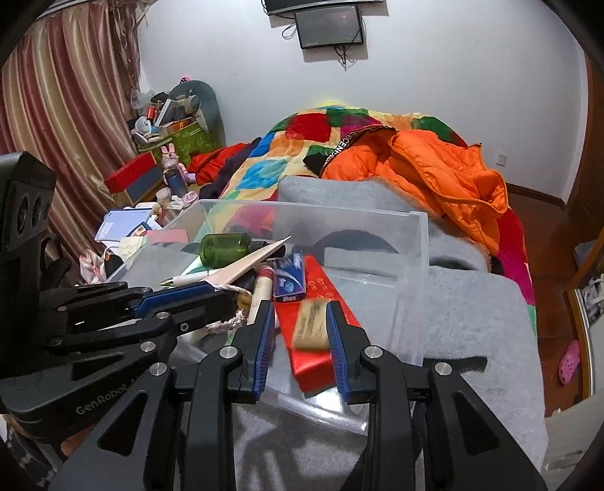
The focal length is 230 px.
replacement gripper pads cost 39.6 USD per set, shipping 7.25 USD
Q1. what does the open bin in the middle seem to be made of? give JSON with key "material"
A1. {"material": "clear plastic"}

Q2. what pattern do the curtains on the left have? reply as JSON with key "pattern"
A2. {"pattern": "vertical stripes"}

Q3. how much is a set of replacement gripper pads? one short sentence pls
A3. A set of replacement gripper pads costs 39.6 USD.

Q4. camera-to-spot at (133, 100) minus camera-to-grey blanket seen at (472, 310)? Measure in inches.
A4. Just about 46.0in.

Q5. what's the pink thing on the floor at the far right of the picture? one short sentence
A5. It looks like a pink clog-style shoe with holes in it.

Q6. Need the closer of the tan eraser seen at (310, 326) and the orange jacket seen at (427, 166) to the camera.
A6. The tan eraser is closer to the camera.

